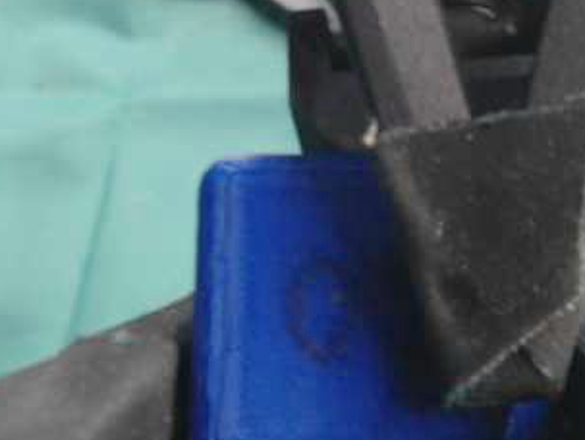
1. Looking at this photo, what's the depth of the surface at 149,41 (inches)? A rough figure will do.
It's roughly 25 in from the lens.
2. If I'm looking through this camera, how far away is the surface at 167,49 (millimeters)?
It's 628 mm away.
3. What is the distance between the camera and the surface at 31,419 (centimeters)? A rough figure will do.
The surface at 31,419 sits about 11 cm away.
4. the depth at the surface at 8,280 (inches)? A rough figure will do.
Close to 21 in.
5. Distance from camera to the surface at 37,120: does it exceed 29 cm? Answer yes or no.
yes
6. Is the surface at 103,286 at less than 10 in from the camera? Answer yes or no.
no
